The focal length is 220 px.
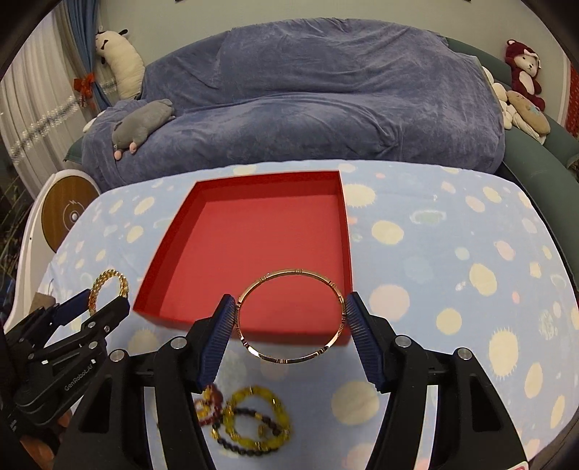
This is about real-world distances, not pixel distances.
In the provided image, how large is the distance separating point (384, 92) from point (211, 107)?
95.9cm

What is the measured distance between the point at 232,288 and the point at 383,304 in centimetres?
17.9

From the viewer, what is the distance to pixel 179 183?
18.18 inches

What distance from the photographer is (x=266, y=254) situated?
29.6 cm

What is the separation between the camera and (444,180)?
359mm

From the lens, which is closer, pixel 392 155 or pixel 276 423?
pixel 276 423

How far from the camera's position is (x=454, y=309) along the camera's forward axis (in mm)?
205

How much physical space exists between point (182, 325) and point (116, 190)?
0.591m

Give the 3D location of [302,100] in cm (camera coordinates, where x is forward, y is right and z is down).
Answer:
(84.8, 5.1, -63.2)

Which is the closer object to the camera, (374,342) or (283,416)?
(374,342)

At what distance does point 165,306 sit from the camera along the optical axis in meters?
0.259

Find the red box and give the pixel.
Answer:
(253,250)

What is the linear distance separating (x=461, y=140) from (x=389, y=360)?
103.1 centimetres

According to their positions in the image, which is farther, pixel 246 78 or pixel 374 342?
pixel 246 78

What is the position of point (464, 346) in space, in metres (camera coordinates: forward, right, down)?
(0.174, 0.193, 0.114)

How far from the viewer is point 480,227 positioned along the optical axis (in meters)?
0.273

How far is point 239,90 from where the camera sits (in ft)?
3.308

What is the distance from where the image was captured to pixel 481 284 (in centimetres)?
21.4
